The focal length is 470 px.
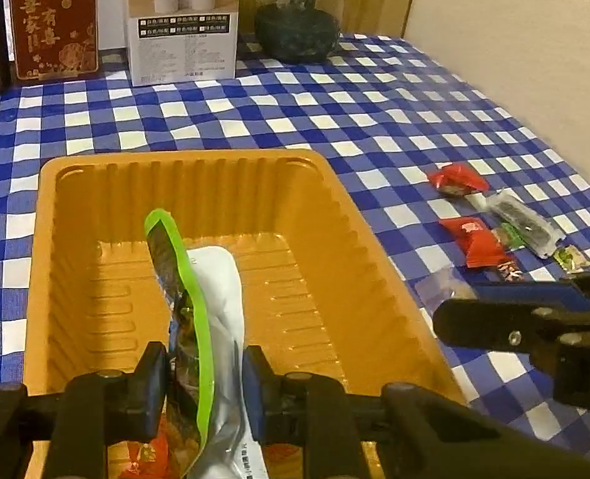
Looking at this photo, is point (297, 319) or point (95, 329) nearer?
point (95, 329)

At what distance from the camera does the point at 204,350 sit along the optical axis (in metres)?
0.128

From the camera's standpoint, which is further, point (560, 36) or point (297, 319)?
point (560, 36)

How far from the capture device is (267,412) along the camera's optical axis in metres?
0.097

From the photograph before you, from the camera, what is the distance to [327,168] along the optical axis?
1.179ft

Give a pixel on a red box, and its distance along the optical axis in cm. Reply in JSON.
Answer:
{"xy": [56, 20], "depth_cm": 45.2}

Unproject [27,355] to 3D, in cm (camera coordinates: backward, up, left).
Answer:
(-18.8, -5.6, 12.3)

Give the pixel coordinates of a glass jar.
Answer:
(297, 5)

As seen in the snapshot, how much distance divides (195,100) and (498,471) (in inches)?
20.49

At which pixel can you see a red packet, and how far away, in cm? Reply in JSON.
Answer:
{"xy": [479, 241], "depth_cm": 38.6}

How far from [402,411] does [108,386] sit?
61 mm

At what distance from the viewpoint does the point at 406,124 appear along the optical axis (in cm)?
56.6

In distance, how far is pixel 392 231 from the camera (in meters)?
0.410

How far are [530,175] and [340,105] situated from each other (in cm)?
26.3

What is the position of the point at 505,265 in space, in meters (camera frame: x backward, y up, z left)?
(-0.388, -0.022, -0.190)

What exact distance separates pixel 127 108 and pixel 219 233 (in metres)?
0.225

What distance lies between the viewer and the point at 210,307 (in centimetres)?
15.1

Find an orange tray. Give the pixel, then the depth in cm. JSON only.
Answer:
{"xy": [68, 233], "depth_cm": 27.8}

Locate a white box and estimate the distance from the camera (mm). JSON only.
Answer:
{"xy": [181, 5], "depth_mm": 481}

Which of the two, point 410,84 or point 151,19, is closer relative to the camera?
point 151,19

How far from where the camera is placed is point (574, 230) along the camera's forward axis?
0.476 metres

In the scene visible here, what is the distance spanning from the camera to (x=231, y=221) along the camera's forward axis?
36.7 centimetres
